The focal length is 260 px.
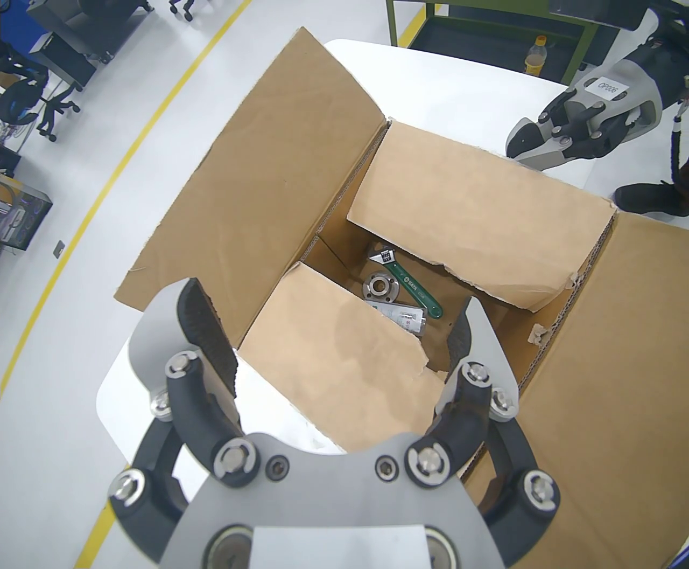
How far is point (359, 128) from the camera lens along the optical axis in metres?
0.281

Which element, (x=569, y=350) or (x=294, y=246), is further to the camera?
(x=294, y=246)

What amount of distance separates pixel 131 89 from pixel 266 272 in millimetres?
2848

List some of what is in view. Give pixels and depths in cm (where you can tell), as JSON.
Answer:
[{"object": "white tube", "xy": [402, 319]}, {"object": "green wrench", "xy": [409, 287], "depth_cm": 38.1}, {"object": "metal flange", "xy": [380, 287], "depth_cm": 39.8}]

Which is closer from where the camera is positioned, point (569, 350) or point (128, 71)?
point (569, 350)

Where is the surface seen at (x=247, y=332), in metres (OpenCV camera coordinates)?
(-0.096, 0.047, 0.278)

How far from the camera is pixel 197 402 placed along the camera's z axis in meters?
0.068

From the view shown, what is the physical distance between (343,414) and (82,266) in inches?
84.84

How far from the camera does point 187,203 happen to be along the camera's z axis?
230 mm

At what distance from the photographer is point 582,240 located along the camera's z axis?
0.208 meters

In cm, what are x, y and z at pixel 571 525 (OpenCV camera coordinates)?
(15.9, 16.0, 15.1)

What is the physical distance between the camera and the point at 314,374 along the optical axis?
9.57 inches

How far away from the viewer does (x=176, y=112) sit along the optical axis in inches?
66.81

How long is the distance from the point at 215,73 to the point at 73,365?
2075 millimetres

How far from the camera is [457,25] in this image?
100.9cm

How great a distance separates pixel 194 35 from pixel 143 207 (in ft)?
5.098

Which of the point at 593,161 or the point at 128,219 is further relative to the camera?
the point at 128,219

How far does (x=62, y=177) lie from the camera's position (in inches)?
76.79
